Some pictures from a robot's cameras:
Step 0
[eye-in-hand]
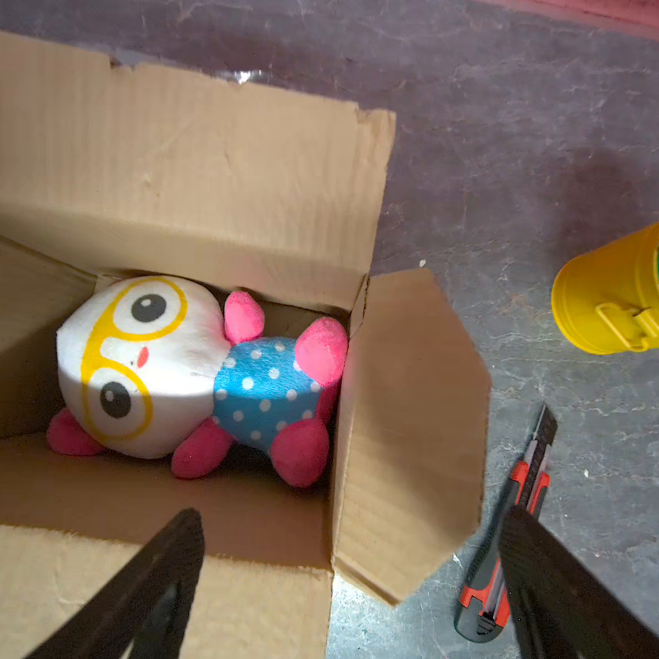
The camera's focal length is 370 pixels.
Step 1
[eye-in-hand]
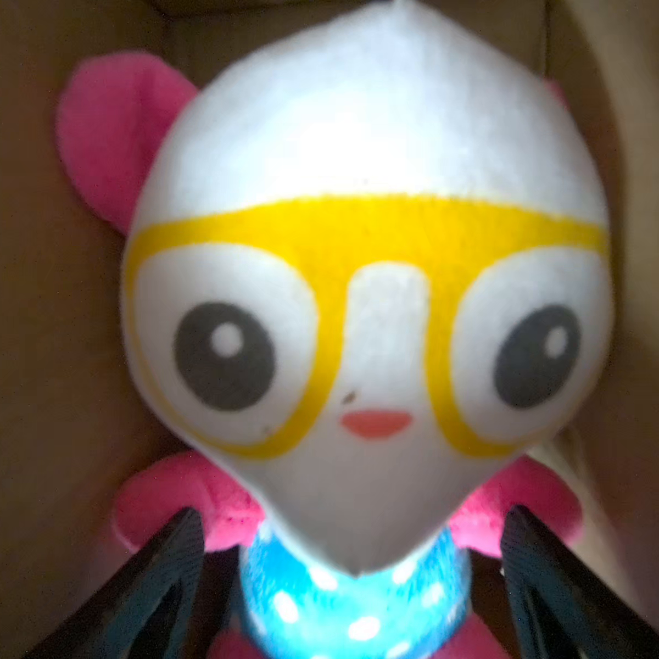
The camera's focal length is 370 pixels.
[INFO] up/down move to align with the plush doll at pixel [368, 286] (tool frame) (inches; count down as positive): -2.5
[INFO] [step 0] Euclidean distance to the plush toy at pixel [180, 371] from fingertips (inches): 7.2
